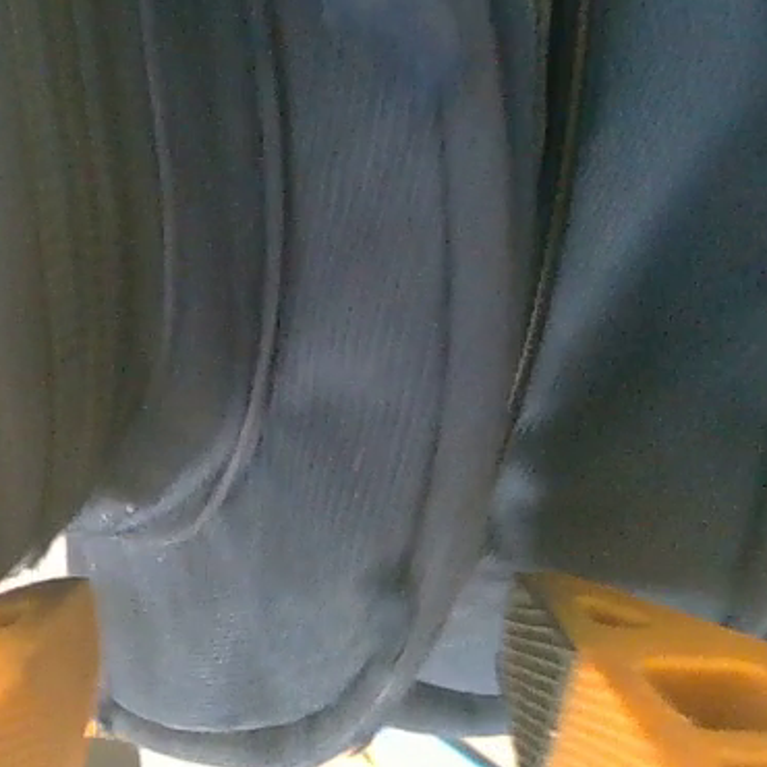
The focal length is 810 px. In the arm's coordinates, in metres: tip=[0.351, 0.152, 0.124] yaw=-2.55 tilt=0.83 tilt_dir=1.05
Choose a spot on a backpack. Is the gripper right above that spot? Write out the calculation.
Backpack: at (390, 220)
Going straight down, the gripper lands at: (423, 522)
Offset right in the image ≈ -0.015 m
Offset up in the image ≈ 0.037 m
Image right, in the arm's axes = (cos(yaw), sin(yaw)) = (cos(-2.55), sin(-2.55)) = (-0.830, -0.558)
Image up, in the arm's axes = (-sin(yaw), cos(yaw)) = (0.558, -0.830)
Move = offset right * image right + offset up * image up = -0.015 * (-0.830, -0.558) + 0.037 * (0.558, -0.830) = (0.033, -0.022) m
New position = tip + move = (0.351, 0.152) + (0.033, -0.022) = (0.384, 0.130) m
Length of the move = sqrt(0.033^2 + (-0.022)^2) = 0.040 m
Lined up (within 0.02 m)? 0.040 >= 0.02, so no
